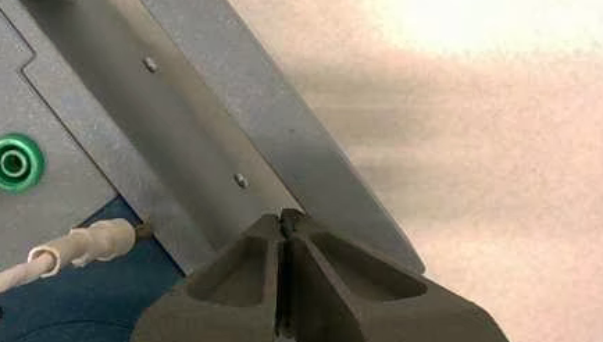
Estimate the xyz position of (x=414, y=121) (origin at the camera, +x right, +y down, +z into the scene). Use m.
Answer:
(0.041, -0.019, 0.222)

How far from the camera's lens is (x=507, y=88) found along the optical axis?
22.0 centimetres

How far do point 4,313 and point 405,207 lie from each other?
14.3 centimetres

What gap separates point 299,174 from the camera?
0.138 metres

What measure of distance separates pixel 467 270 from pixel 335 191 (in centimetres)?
11.7

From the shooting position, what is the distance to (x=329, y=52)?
215 mm

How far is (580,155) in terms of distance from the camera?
0.744 feet

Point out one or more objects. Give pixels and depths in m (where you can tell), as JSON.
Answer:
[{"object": "empty green socket", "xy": [13, 164], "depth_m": 0.134}, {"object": "grey handle", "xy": [120, 74]}]

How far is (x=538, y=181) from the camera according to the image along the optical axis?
0.229 m

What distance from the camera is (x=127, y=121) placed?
0.462ft

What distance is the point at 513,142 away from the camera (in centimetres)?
22.5

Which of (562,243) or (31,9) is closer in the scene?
(31,9)

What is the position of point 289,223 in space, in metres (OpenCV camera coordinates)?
(-0.003, 0.011, 0.130)

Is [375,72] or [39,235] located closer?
[39,235]

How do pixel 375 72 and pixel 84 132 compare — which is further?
pixel 375 72

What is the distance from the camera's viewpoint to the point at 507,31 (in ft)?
0.706

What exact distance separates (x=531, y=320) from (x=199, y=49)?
179 mm

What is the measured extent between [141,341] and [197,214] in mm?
70
